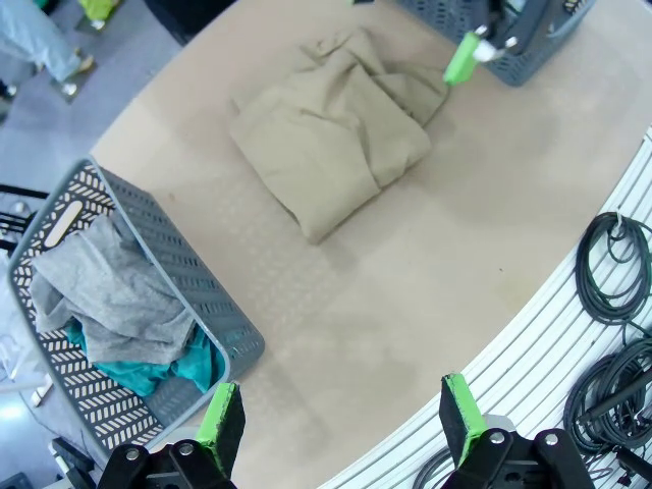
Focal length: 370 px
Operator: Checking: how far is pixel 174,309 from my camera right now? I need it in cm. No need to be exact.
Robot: 38cm
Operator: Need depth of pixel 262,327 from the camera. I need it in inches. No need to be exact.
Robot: 17in
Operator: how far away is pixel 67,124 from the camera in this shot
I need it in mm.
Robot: 1622mm
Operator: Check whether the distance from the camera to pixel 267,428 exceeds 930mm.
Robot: no
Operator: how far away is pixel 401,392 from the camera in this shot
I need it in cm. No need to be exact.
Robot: 39cm
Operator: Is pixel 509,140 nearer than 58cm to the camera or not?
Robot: yes
